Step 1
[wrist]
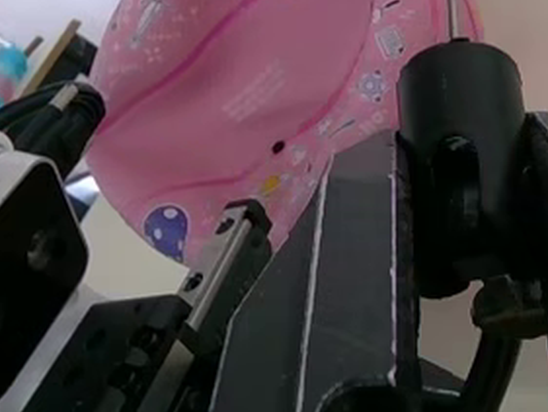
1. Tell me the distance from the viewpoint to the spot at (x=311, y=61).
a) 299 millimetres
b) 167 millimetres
a
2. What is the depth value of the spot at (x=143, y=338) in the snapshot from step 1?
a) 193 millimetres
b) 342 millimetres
a
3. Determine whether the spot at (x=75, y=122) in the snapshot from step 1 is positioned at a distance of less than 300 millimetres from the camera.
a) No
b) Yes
b
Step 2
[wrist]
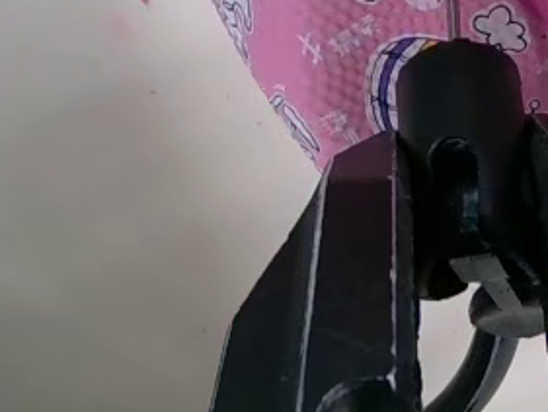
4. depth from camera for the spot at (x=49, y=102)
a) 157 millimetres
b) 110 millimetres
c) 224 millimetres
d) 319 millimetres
c
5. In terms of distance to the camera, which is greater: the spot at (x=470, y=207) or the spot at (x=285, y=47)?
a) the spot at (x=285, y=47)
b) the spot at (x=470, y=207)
a
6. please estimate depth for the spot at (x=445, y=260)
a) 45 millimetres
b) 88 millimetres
b
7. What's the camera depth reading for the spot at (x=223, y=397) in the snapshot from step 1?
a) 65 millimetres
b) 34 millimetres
a
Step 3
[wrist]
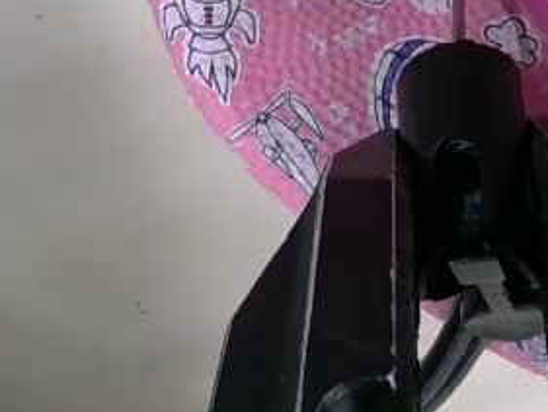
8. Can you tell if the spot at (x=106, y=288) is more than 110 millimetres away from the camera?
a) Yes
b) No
a
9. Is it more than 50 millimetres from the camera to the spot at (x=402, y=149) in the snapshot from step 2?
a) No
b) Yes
b
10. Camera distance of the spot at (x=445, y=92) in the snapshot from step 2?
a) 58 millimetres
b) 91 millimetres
b
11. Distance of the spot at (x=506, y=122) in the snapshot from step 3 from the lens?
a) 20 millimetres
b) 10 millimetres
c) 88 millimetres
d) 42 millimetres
c
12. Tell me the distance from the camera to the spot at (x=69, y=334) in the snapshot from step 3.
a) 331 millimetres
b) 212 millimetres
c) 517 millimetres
b
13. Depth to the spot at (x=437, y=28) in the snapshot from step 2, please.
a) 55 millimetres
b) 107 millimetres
b
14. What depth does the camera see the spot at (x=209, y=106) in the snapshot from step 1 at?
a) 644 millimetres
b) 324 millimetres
b
